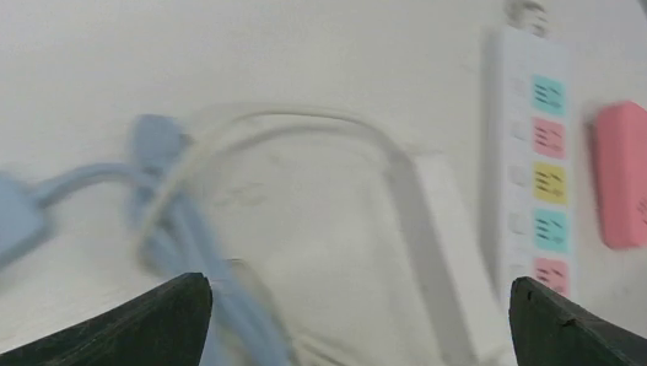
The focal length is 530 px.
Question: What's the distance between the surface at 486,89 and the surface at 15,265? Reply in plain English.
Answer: Around 39.3 centimetres.

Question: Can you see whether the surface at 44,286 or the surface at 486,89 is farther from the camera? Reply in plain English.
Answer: The surface at 486,89 lies farther out.

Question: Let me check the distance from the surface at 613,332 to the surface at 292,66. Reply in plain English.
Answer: It's about 36.7 centimetres.

